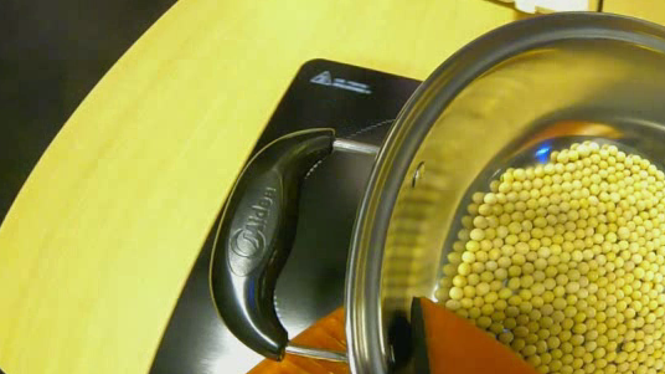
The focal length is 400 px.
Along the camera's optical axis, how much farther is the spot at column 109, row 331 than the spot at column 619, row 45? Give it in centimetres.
7.7
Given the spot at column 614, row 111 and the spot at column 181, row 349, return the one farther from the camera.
spot at column 181, row 349
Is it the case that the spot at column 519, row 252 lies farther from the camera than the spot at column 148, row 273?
No
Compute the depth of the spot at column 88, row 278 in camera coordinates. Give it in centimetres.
21.1
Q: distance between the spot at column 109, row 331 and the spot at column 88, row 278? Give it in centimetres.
3.9
